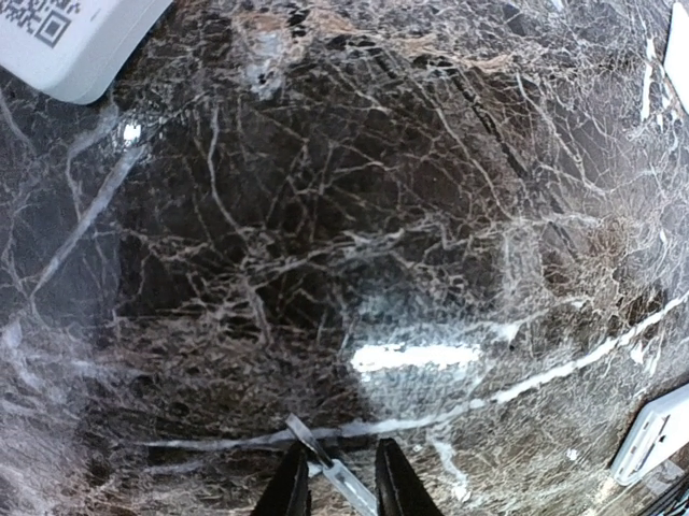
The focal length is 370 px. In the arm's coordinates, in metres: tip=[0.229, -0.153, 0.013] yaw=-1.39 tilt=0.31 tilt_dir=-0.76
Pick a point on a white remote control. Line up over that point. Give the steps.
White remote control: at (66, 47)
Going straight down, the gripper lands at: (340, 446)
Gap right in the picture ~ -0.048 m
Gap up in the picture ~ 0.098 m
Picture right, in the arm's axes = (cos(yaw), sin(yaw)) = (cos(-1.39), sin(-1.39)) = (0.180, -0.984)
Picture up, in the arm's axes = (-sin(yaw), cos(yaw)) = (0.984, 0.180)
Move = gap right * picture right + gap up * picture up = -0.048 * (0.180, -0.984) + 0.098 * (0.984, 0.180) = (0.088, 0.065) m
New position = tip + move = (0.229, -0.153) + (0.088, 0.065) = (0.317, -0.088) m
Distance to move = sqrt(0.088**2 + 0.065**2) = 0.109 m
Already lined up (within 0.02 m)? 0.109 >= 0.02, so no
